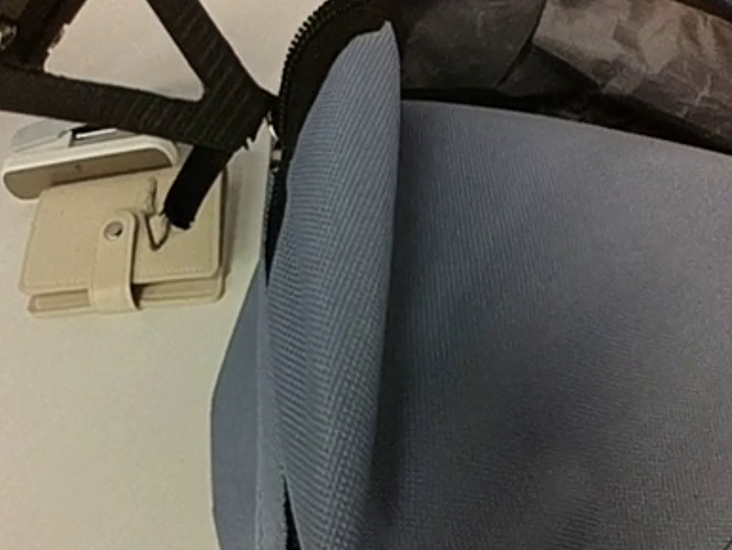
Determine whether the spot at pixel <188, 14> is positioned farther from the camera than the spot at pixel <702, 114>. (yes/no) No
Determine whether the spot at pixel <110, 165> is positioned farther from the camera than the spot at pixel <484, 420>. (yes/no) Yes
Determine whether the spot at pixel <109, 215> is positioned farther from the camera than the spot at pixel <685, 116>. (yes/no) Yes
